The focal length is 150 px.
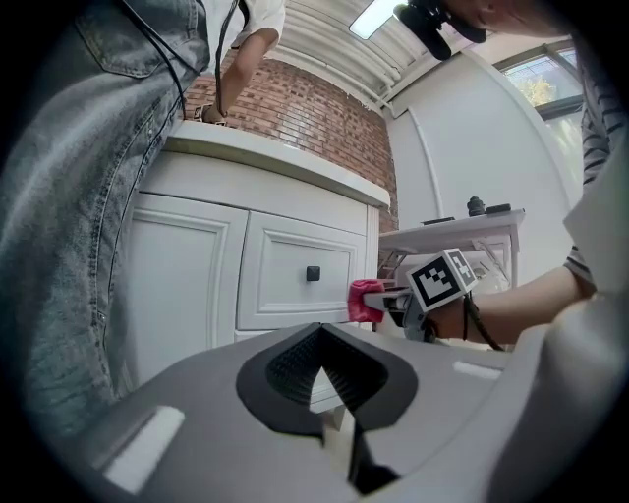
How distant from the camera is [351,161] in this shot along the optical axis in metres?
1.026

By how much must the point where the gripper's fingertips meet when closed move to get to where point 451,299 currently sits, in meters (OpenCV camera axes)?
(0.162, 0.008, 0.032)

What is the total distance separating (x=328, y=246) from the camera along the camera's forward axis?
330 mm

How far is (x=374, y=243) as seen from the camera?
39.5cm

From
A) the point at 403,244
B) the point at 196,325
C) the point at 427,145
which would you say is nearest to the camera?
the point at 196,325

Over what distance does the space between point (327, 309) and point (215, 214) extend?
300mm

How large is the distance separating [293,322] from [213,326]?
151 mm

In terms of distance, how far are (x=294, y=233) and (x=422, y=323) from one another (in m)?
0.272

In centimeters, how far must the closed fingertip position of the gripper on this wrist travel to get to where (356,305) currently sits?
19.9

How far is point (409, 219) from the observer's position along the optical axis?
1137 millimetres

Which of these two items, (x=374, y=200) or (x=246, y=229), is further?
(x=374, y=200)

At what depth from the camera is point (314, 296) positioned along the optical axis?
0.310m

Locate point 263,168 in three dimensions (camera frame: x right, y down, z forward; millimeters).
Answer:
(-105, -166, 268)

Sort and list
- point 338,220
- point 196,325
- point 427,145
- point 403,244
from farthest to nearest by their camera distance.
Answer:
point 427,145, point 403,244, point 338,220, point 196,325

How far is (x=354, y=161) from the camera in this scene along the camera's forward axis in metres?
1.040

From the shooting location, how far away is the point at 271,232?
10.81 inches

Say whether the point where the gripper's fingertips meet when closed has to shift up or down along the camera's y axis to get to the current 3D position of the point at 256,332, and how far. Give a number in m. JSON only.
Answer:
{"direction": "down", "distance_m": 0.102}

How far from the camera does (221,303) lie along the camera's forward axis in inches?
8.92

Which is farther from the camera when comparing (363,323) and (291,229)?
(363,323)

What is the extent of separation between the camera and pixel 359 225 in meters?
0.373

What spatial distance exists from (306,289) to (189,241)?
0.239 metres

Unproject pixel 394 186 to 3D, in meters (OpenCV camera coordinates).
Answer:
(0.762, -0.625, 1.275)

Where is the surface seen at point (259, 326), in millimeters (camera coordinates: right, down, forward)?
(-106, 145, 253)

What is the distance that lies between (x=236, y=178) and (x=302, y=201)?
140 mm

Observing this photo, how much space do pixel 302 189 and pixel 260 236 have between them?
0.446 ft

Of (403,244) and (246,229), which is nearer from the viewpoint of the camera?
(246,229)

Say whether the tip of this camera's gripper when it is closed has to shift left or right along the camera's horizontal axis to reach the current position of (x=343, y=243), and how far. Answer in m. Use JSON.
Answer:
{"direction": "right", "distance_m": 0.057}
